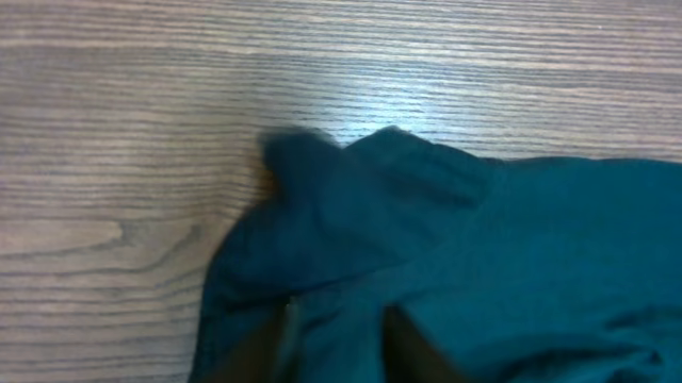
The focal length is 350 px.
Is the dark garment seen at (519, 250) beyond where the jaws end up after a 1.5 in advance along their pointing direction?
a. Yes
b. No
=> a.
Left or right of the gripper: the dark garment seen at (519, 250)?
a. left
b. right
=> b.
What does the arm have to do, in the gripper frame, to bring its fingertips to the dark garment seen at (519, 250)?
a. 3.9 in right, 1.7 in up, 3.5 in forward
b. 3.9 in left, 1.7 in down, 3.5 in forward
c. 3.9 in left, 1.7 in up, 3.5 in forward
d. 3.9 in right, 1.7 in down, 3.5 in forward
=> d.
